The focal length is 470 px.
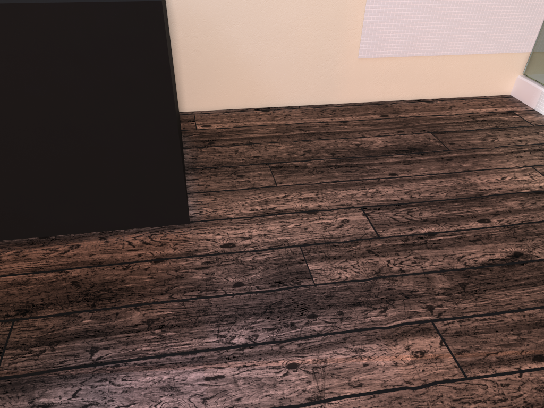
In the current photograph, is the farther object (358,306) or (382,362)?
(358,306)

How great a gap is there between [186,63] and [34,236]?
4.12ft

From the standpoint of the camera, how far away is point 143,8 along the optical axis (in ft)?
4.18

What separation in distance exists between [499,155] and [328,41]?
3.50ft

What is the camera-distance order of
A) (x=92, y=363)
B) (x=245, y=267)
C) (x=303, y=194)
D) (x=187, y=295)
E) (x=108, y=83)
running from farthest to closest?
(x=303, y=194)
(x=245, y=267)
(x=187, y=295)
(x=108, y=83)
(x=92, y=363)

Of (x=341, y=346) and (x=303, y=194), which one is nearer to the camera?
(x=341, y=346)

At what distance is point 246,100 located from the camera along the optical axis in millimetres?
2676

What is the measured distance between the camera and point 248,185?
6.61 feet

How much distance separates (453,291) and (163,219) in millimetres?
1040

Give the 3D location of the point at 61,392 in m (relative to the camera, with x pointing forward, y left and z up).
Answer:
(1.20, 0.54, -0.43)

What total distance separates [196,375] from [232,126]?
61.1 inches

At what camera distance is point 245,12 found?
2.38 metres

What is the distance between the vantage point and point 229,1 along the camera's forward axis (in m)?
2.34

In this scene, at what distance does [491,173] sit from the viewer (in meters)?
2.14

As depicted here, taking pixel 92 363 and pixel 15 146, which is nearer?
pixel 92 363

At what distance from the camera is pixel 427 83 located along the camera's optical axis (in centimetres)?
281

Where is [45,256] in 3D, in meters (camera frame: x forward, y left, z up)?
(1.61, 0.77, -0.12)

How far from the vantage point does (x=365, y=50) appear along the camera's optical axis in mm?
2613

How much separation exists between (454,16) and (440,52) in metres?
0.20

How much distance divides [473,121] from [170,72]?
187 cm

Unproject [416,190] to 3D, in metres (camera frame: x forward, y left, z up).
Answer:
(2.01, -0.62, 0.14)

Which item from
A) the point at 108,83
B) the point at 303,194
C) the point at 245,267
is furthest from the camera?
the point at 303,194

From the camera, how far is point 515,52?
2781 mm
